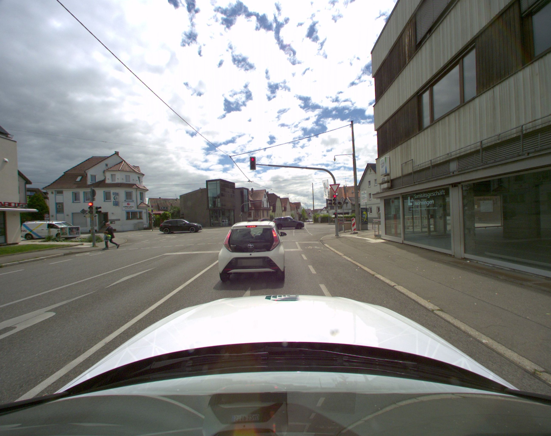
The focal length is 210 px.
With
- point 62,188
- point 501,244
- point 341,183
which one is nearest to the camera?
point 501,244

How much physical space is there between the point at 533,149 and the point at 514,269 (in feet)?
8.91

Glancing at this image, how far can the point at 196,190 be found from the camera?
47.7 metres

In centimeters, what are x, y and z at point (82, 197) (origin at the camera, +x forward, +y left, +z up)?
(3409, 3250, 315)

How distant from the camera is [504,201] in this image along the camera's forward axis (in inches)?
359

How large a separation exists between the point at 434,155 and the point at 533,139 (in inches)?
113

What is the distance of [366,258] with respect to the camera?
7.30 metres

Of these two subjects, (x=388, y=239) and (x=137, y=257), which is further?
(x=388, y=239)

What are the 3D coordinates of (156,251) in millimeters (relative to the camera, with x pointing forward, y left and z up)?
(11456, 6822, -1881)

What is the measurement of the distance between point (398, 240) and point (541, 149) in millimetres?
6225

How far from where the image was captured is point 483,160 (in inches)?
216

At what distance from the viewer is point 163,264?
743 centimetres

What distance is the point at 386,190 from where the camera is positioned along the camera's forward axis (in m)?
10.8

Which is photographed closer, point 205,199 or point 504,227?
point 504,227

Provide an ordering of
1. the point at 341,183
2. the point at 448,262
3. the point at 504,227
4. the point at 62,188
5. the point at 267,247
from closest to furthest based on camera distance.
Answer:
the point at 267,247 → the point at 448,262 → the point at 504,227 → the point at 341,183 → the point at 62,188

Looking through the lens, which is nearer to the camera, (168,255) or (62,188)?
(168,255)

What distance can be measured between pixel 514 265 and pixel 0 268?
56.7 feet

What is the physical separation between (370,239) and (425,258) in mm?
5431

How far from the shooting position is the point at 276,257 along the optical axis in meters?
4.87

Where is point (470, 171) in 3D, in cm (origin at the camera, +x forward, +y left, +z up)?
(558, -518, 121)

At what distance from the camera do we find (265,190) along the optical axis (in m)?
65.8

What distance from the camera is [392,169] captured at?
10.00 metres

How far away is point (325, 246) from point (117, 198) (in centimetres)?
3812
